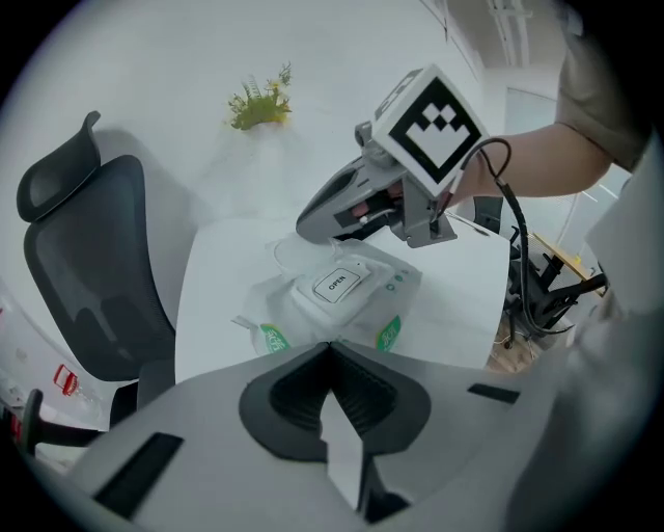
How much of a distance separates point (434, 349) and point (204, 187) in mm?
596

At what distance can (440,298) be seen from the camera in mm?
194

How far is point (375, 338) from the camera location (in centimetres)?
12.1

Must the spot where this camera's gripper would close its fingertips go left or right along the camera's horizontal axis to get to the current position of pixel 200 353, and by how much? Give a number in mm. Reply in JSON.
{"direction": "left", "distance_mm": 138}

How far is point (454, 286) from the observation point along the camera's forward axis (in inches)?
8.38

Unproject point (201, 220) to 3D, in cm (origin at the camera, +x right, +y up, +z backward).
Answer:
(-38.7, 13.5, -38.4)

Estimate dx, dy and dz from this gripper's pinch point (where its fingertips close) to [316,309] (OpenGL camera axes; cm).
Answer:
(-1.9, 1.6, -2.0)

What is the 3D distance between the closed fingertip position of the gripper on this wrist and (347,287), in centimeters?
4.6

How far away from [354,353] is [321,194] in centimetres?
17.7

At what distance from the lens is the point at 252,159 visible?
37.6cm

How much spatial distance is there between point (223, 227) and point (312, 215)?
13.97 inches

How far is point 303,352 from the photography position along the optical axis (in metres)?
0.090

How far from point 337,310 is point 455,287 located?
21.2cm

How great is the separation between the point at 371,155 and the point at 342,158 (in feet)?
1.760

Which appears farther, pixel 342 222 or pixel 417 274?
pixel 417 274

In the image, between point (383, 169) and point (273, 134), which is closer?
point (383, 169)

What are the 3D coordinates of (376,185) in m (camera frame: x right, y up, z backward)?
(0.033, 0.057, -0.102)

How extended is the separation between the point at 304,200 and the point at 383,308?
519 millimetres

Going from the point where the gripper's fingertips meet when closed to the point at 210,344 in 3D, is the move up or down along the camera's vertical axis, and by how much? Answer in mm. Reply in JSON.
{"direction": "down", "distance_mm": 28}

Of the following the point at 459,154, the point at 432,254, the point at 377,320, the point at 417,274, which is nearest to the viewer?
the point at 459,154

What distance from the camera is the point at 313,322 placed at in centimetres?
12.5

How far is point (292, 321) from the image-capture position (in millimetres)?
127

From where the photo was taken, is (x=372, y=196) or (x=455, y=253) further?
(x=455, y=253)

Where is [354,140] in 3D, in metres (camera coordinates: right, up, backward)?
(0.092, 0.483, -0.507)

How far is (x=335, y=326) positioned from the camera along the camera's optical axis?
4.79 inches

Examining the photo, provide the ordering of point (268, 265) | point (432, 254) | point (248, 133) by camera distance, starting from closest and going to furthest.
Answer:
point (268, 265), point (432, 254), point (248, 133)

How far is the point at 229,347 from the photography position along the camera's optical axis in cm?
12.9
